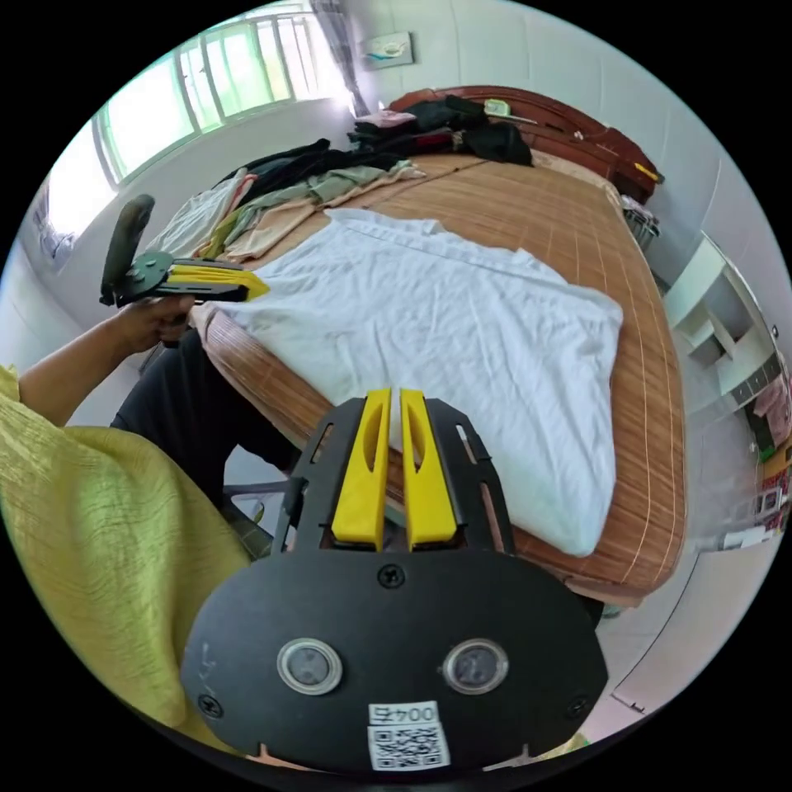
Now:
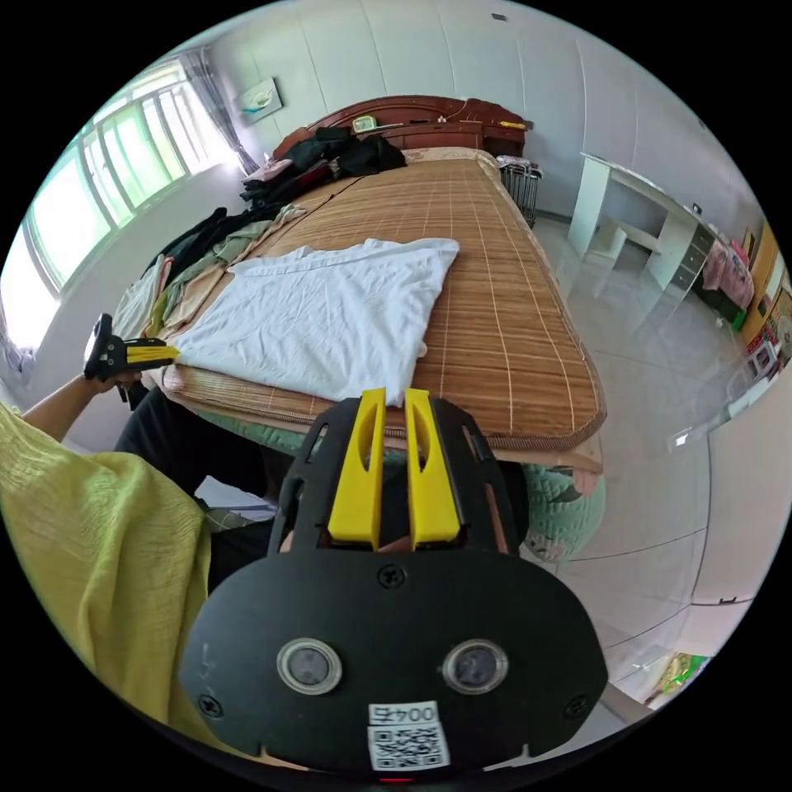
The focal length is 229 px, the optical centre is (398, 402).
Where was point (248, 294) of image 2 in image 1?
[351, 254]
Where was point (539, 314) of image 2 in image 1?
[672, 447]
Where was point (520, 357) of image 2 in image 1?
[655, 506]
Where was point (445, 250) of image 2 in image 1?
[614, 318]
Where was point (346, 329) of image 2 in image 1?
[518, 400]
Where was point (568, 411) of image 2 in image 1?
[659, 567]
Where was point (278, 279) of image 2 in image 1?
[396, 250]
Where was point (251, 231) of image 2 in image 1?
[358, 174]
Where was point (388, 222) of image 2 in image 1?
[534, 233]
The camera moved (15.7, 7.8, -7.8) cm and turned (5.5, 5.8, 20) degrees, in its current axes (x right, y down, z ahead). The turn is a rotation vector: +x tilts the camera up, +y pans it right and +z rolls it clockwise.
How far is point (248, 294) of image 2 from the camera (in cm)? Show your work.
Same point in image 1: (351, 254)
Lens distortion: too large to triangulate
Depth by eye ~ 44.4 cm
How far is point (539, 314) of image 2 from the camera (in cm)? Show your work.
Same point in image 1: (672, 447)
Lens distortion: too large to triangulate
Depth by eye ~ 28.5 cm
